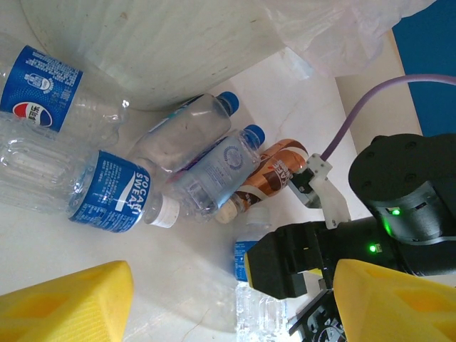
Looking at this image, would you say the Pocari Sweat bottle at [115, 193] sits more than 320 millimeters from the gripper's fingertips in a direct line? -> no
Move the Pepsi bottle at [39, 79], not the camera: which way, horizontally, gets it centred in the image? -> right
In the photo, which way is toward the Pepsi bottle at [39, 79] for the gripper, vertically speaking? -> up
i'm wondering: would 60 millimeters forward leave the fingertips short of the Pepsi bottle at [39, 79]? -> yes
